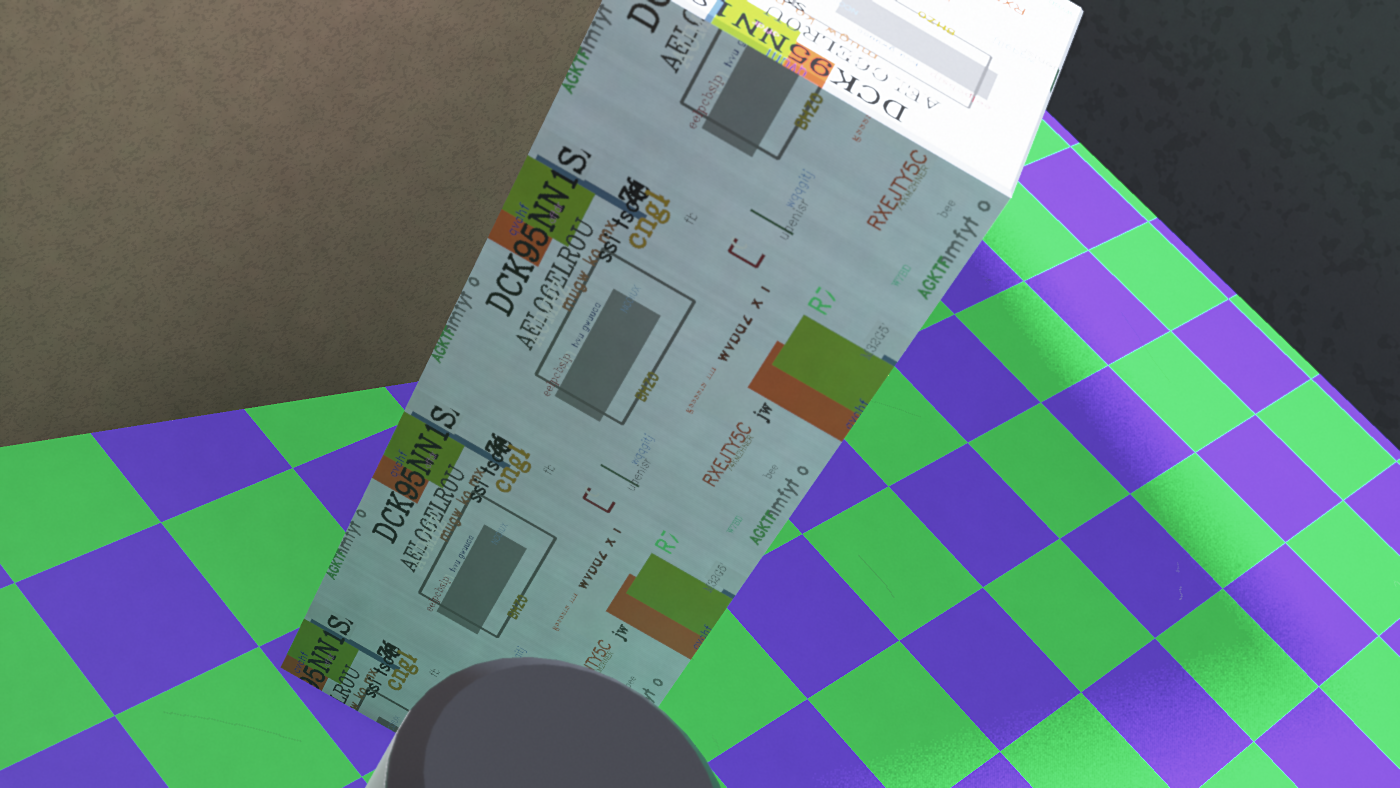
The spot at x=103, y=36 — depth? The depth at the spot at x=103, y=36 is 40.2 cm.
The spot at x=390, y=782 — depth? The depth at the spot at x=390, y=782 is 30.8 cm.
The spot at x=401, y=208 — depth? The depth at the spot at x=401, y=208 is 48.8 cm.
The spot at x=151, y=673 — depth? The depth at the spot at x=151, y=673 is 46.0 cm.
